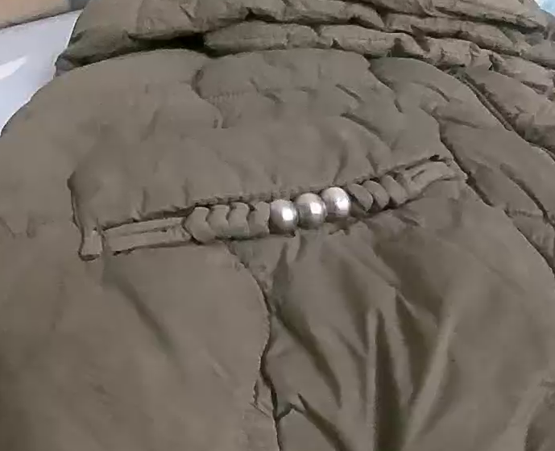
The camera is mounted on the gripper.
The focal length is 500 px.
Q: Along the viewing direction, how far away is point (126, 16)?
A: 302 mm
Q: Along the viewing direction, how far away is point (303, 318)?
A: 125 mm
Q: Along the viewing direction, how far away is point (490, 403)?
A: 103 mm
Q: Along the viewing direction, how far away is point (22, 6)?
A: 639 mm
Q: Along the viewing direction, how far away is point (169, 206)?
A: 156 mm
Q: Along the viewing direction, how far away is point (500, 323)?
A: 121 mm
